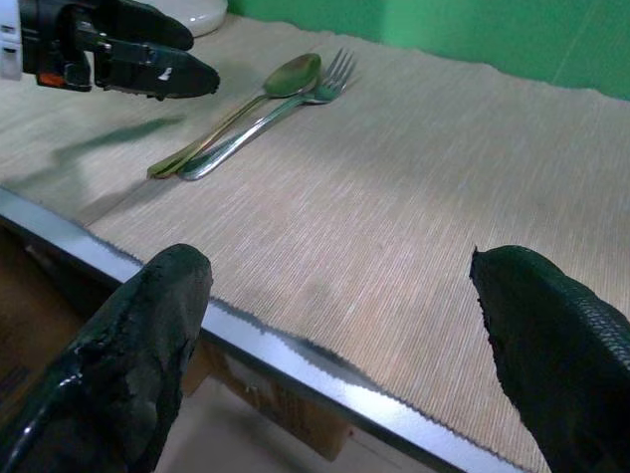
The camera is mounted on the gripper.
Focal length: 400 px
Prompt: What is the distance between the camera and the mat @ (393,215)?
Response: 24.5 centimeters.

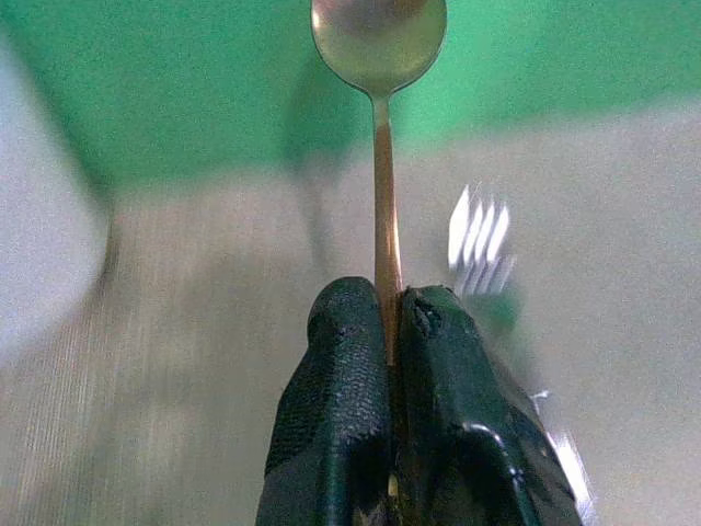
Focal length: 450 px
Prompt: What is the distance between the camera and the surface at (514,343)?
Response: 20.3 centimeters.

